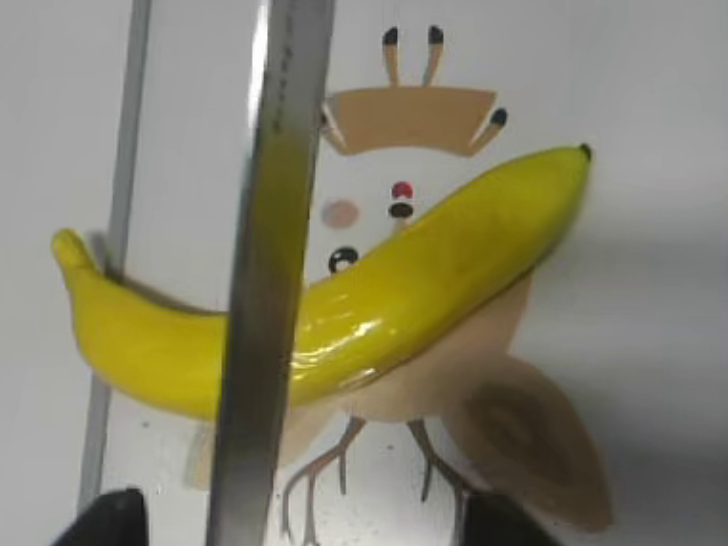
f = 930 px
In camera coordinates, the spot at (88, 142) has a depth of 0.351 m.
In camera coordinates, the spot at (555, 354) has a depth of 0.303 m.
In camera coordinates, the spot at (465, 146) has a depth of 0.323 m.
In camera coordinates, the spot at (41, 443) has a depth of 0.332 m.
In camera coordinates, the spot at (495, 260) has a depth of 0.288 m.
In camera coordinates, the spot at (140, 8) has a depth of 0.356 m.
